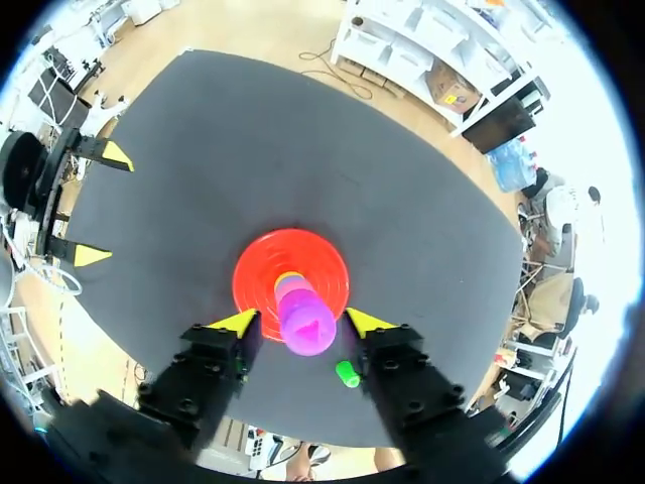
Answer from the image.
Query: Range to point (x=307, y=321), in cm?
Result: Approximately 10.6 cm.
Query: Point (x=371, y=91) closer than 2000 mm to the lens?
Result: Yep.
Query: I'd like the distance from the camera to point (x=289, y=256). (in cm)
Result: That's 29.6 cm.
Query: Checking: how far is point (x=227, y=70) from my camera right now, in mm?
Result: Approximately 340 mm.
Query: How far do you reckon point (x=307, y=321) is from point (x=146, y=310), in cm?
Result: Somewhere around 34.0 cm.
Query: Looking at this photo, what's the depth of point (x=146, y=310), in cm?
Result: It's about 27.4 cm away.
